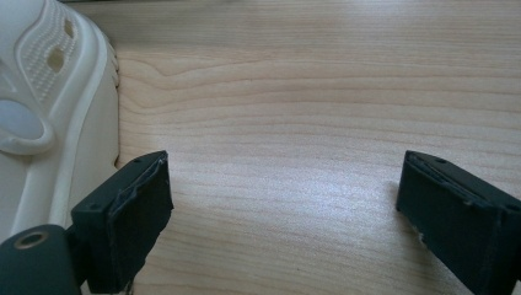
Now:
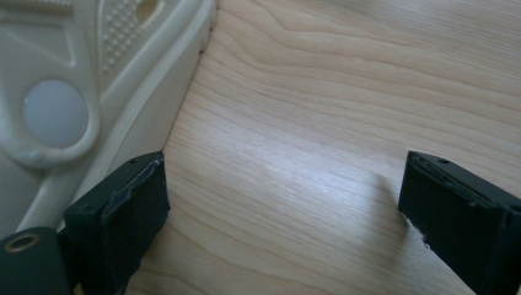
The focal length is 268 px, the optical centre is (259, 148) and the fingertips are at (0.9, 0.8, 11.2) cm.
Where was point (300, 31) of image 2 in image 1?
[176, 74]
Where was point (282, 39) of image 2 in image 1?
[161, 85]
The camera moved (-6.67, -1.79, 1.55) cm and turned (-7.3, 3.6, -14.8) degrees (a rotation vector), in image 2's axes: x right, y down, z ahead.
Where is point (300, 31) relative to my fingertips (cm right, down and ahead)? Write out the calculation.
Same point in image 1: (176, 74)
Lens distortion: small
Corrected for the turn = (176, 74) rotated by (7.3, -3.6, 14.8) degrees = (181, 11)
Parallax in x = 181 - 300 = -119 px
Pixels from centre = 181 - 259 = -78 px
Depth = (focal length × move right - pixels from centre × move ahead) / parallax = (268 × (-6.67) - (-78) × 1.55) / (-119) = (-1787.56 - (-120.9)) / (-119) = -1666.66 / (-119) = 14.0 cm
Right of the camera = (x - centre x) × depth / focal length = (300 - 259) × 14.0 / 268 = 2.1 cm
Down from the camera = (y - centre y) × depth / focal length = (31 - 148) × 14.0 / 268 = -6.1 cm
Offset = (right, down, depth) - fingertips = (2.1, -6.1, 14.0) - (0.9, 0.8, 11.2) = (1.2, -6.9, 2.8) cm
Is that point where the fingertips would close? no
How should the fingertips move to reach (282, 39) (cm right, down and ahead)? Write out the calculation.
Same point in image 1: (161, 85)
Lens distortion: small
Corrected for the turn = (161, 85) rotated by (7.3, -3.6, 14.8) degrees = (162, 19)
Parallax in x = 162 - 282 = -120 px
Pixels from centre = 162 - 259 = -97 px
Depth = (focal length × move right - pixels from centre × move ahead) / parallax = (268 × (-6.67) - (-97) × 1.55) / (-120) = (-1787.56 - (-150.35)) / (-120) = -1637.21 / (-120) = 13.6 cm
Right of the camera = (x - centre x) × depth / focal length = (282 - 259) × 13.6 / 268 = 1.2 cm
Down from the camera = (y - centre y) × depth / focal length = (39 - 148) × 13.6 / 268 = -5.5 cm
Offset = (right, down, depth) - fingertips = (1.2, -5.5, 13.6) - (0.9, 0.8, 11.2) = (0.3, -6.3, 2.4) cm
Is that point where the fingertips would close? no
